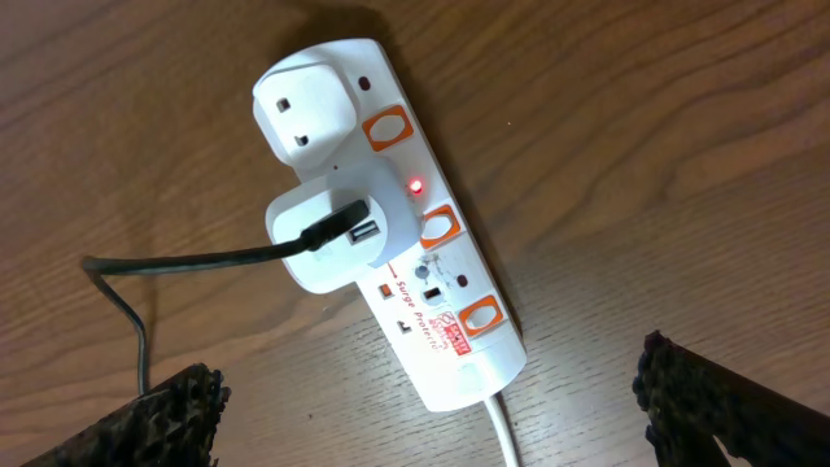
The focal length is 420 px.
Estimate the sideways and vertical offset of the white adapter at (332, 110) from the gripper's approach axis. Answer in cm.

left by 3.8 centimeters, up by 4.1 centimeters

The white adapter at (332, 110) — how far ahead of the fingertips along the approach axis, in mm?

131 millimeters

